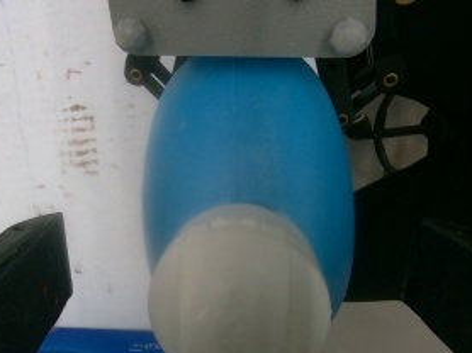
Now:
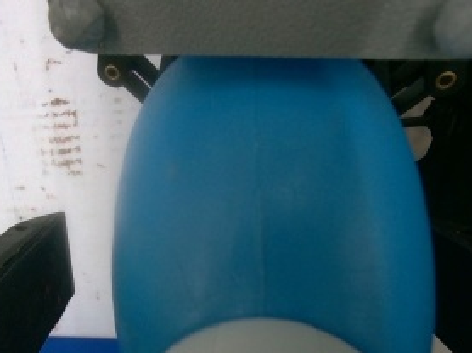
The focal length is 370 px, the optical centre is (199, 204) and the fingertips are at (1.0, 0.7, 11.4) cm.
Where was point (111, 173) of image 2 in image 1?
[124, 172]
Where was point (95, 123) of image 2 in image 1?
[111, 126]
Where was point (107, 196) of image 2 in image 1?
[120, 194]
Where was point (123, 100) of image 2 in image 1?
[136, 106]
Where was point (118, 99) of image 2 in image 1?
[131, 105]
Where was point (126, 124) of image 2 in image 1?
[139, 128]
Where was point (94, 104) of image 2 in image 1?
[110, 109]
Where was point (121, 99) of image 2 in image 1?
[134, 105]
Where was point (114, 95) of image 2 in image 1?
[128, 102]
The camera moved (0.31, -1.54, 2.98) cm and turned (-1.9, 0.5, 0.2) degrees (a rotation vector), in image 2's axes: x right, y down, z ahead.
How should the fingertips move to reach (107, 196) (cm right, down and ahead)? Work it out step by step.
Same point in image 1: (120, 194)
Lens distortion: small
Without the rotation = (120, 194) rotated by (1.9, -0.5, -0.2) degrees = (116, 182)
Shift in y = 182 - 196 = -14 px
Pixels from centre = 182 - 204 = -22 px
Depth = (focal length * move down - pixels from centre * move ahead) / shift = (370 * (-1.54) - (-22) * 2.98) / (-14) = (-569.8 - (-65.56)) / (-14) = -504.24 / (-14) = 36.0 cm
Right of the camera = (x - centre x) * depth / focal length = (107 - 199) * 36.0 / 370 = -9.0 cm
Down from the camera = (y - centre y) * depth / focal length = (196 - 204) * 36.0 / 370 = -0.8 cm
Offset = (right, down, depth) - fingertips = (-9.0, -0.8, 36.0) - (1.0, 0.7, 11.4) = (-10.0, -1.5, 24.6) cm
If I closed now, would that point be between the fingertips? no
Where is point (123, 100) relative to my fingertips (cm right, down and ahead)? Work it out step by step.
Same point in image 1: (136, 106)
Lens distortion: small
Without the rotation = (136, 106) rotated by (1.9, -0.5, -0.2) degrees = (132, 93)
Shift in x = 132 - 123 = 9 px, too small to triangulate
Estimated depth: about 33.5 cm
Right of the camera = (x - centre x) * depth / focal length = (123 - 199) * 33.5 / 370 = -6.9 cm
Down from the camera = (y - centre y) * depth / focal length = (100 - 204) * 33.5 / 370 = -9.4 cm
Offset = (right, down, depth) - fingertips = (-6.9, -9.4, 33.5) - (1.0, 0.7, 11.4) = (-7.9, -10.1, 22.1) cm
If I closed now, would that point be between the fingertips? no
